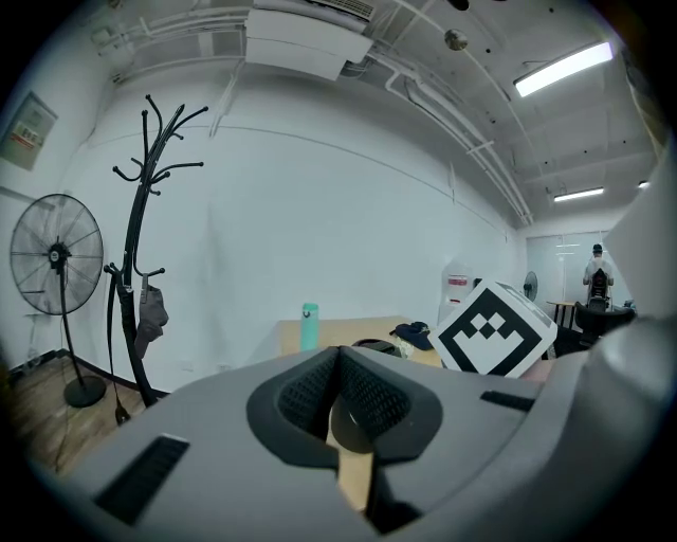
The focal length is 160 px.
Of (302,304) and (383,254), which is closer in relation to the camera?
(302,304)

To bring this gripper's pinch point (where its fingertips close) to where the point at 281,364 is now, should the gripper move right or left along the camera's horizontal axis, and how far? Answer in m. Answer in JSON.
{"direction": "left", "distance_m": 0.040}

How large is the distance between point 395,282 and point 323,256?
0.729m

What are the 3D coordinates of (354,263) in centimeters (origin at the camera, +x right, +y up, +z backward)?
(13.1, 3.9, -128.9)

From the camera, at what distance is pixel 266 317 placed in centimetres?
103.1

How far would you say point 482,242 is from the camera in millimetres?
2272

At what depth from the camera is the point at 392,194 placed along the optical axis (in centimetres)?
145.4

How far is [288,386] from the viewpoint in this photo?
6.2cm

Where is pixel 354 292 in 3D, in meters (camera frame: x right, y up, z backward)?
(0.132, -0.203, -1.289)

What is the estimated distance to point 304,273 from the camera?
1.134 metres

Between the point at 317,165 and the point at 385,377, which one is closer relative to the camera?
the point at 385,377

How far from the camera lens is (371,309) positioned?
135.4 cm

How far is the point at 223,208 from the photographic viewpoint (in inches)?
36.10

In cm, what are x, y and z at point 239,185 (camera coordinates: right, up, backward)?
(-69.6, 57.8, -95.3)

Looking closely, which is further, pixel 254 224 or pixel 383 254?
pixel 383 254

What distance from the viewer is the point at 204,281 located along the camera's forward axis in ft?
2.873

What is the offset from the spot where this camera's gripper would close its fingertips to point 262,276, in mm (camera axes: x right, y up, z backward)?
(-521, -8, -916)

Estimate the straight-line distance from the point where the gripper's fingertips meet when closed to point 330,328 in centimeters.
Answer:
94.5

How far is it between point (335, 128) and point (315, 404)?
1.805 metres

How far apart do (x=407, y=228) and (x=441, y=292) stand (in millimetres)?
927

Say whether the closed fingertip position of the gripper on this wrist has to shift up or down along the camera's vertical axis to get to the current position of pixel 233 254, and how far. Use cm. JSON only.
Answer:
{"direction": "up", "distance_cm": 14.1}

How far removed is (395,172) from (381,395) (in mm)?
1854

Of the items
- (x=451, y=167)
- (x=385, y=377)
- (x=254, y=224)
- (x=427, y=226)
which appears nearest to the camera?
(x=385, y=377)

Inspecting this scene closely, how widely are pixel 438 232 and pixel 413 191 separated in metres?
0.588

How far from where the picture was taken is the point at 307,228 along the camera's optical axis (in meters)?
1.141

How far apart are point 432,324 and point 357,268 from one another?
4.044ft

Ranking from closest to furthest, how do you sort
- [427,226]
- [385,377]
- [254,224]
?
[385,377], [254,224], [427,226]
